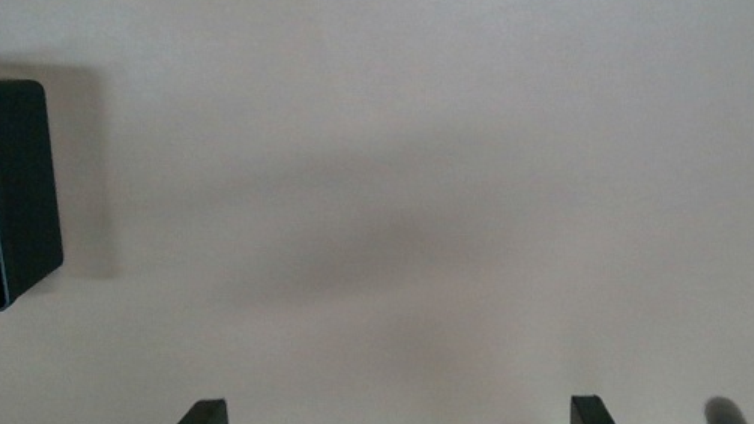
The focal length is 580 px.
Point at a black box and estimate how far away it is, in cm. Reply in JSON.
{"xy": [6, 204], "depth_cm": 58.7}
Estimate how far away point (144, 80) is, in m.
0.631
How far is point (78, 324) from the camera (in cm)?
71.8
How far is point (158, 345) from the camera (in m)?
0.720
